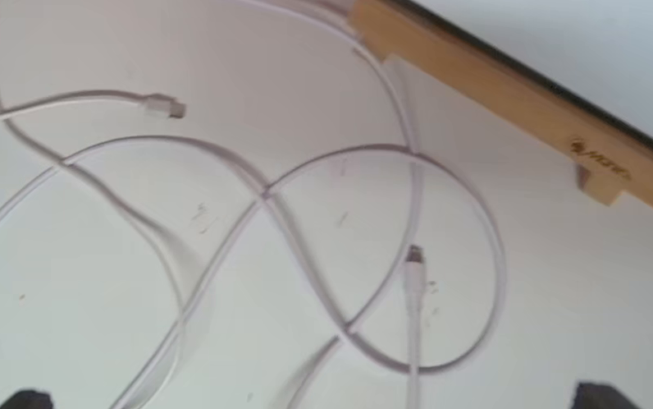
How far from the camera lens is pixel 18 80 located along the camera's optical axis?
0.32 m

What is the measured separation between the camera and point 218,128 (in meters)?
0.33

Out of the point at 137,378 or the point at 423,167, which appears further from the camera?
the point at 423,167

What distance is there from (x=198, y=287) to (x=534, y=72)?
0.692 feet

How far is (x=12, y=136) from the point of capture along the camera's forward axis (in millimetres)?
311

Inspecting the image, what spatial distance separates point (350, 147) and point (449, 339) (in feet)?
0.37

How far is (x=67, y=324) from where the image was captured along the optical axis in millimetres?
295

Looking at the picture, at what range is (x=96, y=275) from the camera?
301 mm

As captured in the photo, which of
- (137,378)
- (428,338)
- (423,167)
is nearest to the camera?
(137,378)

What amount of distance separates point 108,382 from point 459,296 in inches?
7.51

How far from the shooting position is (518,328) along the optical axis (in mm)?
324

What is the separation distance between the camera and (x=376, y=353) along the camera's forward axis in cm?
31.1

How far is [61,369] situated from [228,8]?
21.5cm

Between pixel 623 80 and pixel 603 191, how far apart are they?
0.07 meters

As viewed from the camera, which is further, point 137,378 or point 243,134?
point 243,134

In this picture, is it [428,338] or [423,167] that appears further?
[423,167]

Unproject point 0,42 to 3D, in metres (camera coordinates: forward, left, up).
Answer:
(0.321, 0.201, 0.094)

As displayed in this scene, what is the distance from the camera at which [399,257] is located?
322 millimetres

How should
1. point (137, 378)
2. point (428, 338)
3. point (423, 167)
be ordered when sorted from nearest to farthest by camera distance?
point (137, 378) → point (428, 338) → point (423, 167)

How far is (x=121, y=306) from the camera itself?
0.985 feet

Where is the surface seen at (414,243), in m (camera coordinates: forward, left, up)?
(0.327, -0.050, -0.018)

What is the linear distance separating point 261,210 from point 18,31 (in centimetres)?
18.4

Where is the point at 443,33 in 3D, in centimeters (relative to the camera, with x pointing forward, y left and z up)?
(29.8, -6.4, 8.9)
